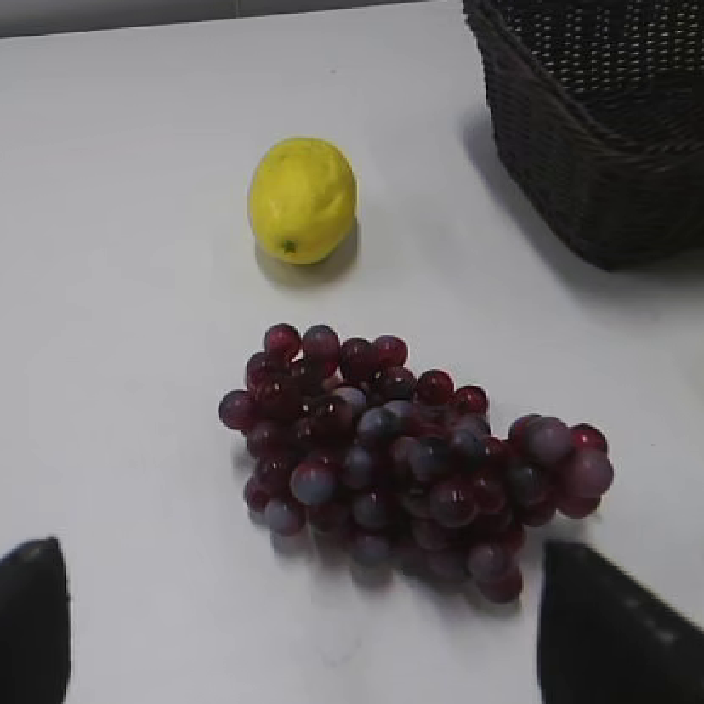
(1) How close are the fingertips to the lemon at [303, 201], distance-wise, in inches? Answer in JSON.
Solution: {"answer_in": 13.9}
